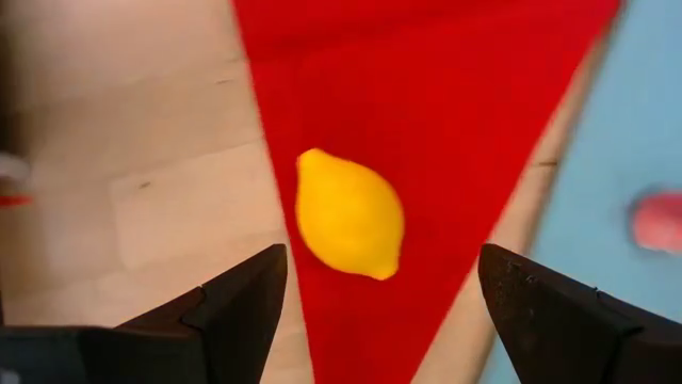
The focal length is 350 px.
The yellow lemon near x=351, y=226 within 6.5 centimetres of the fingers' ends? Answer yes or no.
Yes
